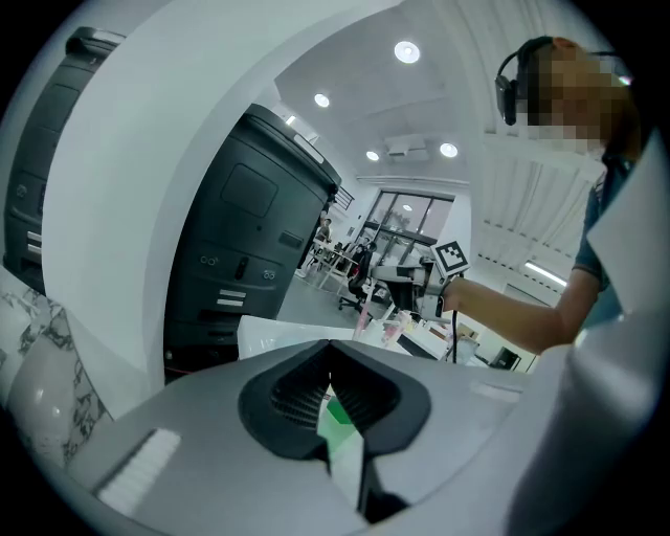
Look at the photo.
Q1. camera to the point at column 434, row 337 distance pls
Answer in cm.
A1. It's roughly 130.5 centimetres from the lens.

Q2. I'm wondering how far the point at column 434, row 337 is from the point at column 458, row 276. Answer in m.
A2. Around 1.489 metres, point to point.

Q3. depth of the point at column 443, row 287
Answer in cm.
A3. 24.8 centimetres from the camera.

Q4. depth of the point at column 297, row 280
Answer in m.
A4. Roughly 2.772 metres.

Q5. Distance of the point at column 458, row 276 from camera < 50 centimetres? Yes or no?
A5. yes

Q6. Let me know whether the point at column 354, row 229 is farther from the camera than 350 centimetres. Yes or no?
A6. yes

